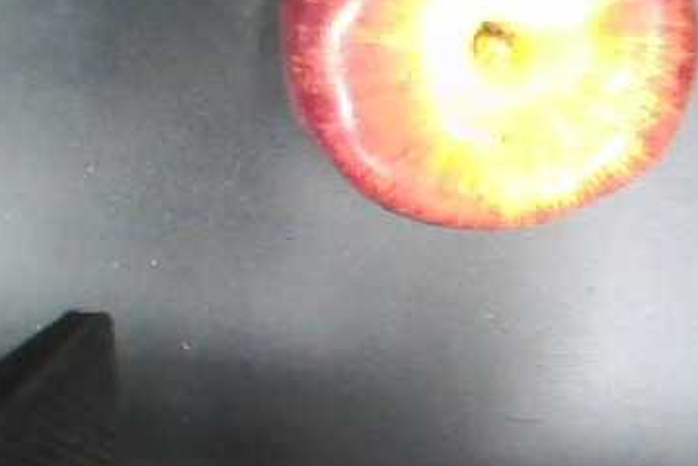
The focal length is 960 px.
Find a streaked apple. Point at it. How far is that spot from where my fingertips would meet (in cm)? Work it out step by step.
Where the fingertips would meet: at (432, 387), depth ~ 12.0 cm
Streaked apple: at (490, 32), depth ~ 15.9 cm
Forward = object depth - fingertip depth = 15.9 - 12.0 = 3.9 cm
Right of the fingertips ~ 1.0 cm
Down from the fingertips ~ -4.9 cm
Straight-line distance = sqrt(forward**2 + right**2 + down**2) = sqrt(3.9**2 + 1.0**2 + (-4.9)**2) = 6.3 cm
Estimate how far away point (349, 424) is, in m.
0.242
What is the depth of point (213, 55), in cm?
22.6
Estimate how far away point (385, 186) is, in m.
0.169
